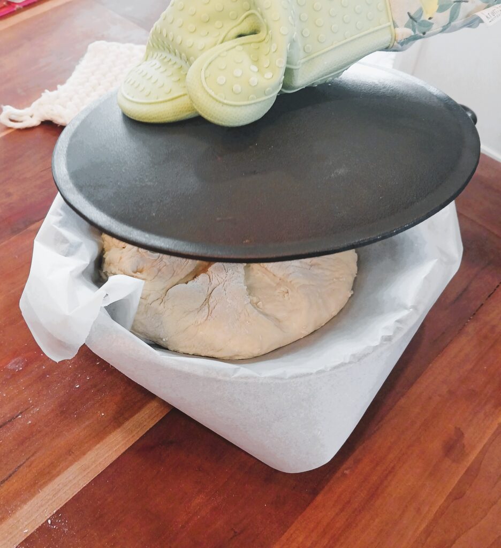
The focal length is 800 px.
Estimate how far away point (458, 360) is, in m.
0.605
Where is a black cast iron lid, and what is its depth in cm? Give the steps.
Pixel: (273, 171)
Endpoints: (59, 190), (477, 151)
Apparent size = √((477 - 59)² + (190 - 151)²) = 420 px
Real size ≈ 27.1 cm
Depth = focal length · real size / apparent size = 800 · 27.1 / 420 = 51.6 cm
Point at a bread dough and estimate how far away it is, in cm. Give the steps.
Pixel: (231, 298)
Endpoints: (101, 272), (345, 303)
Apparent size = √((345 - 101)² + (303 - 272)²) = 246 px
Real size ≈ 17.4 cm
Depth = focal length · real size / apparent size = 800 · 17.4 / 246 = 56.6 cm
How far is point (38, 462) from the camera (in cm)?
54.8
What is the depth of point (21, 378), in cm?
58.8
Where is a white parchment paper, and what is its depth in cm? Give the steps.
Pixel: (273, 383)
Endpoints: (27, 320), (405, 347)
Apparent size = √((405 - 27)² + (347 - 320)²) = 379 px
Real size ≈ 24.7 cm
Depth = focal length · real size / apparent size = 800 · 24.7 / 379 = 52.1 cm
